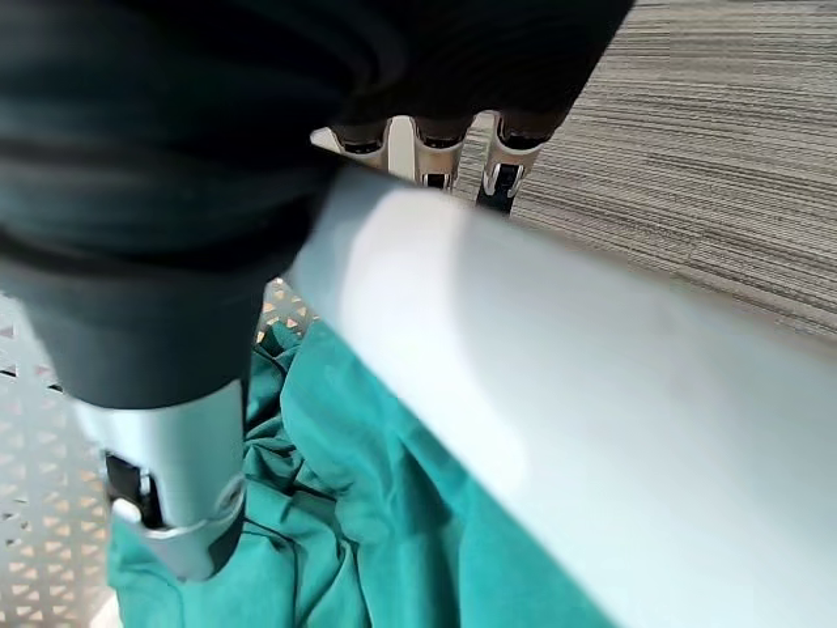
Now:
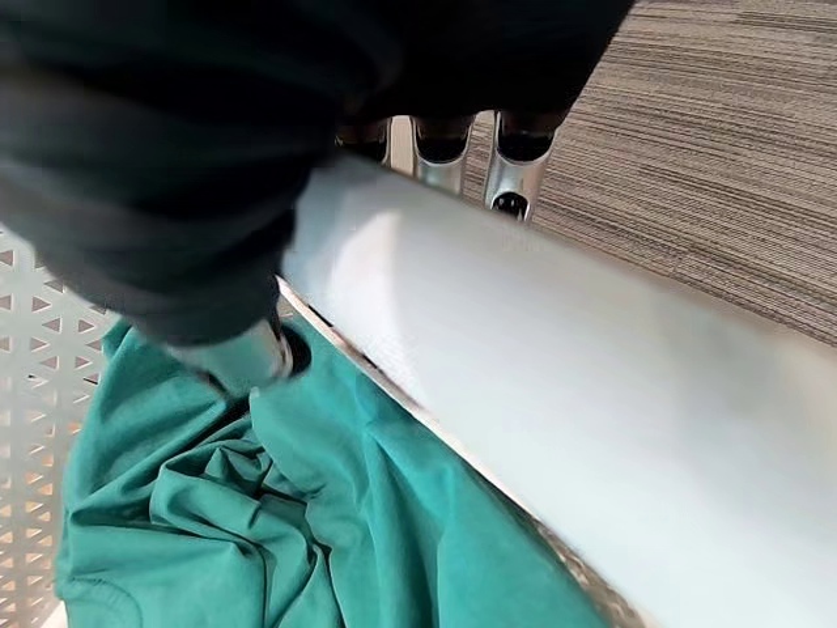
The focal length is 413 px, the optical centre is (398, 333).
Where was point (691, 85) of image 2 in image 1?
[693, 69]
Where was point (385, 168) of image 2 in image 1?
on the gripper
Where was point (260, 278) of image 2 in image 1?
on the gripper
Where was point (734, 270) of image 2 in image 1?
[751, 251]
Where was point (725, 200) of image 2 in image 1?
[737, 182]
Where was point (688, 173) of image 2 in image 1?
[696, 157]
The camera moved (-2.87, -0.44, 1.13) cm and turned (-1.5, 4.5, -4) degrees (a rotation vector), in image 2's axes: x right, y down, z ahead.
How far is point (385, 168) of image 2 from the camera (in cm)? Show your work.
In image 1: it moves with the camera, so can't triangulate
Depth by eye ≈ 6.5 cm
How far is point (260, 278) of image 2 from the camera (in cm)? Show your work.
In image 1: it moves with the camera, so can't triangulate
Depth by eye ≈ 6.7 cm
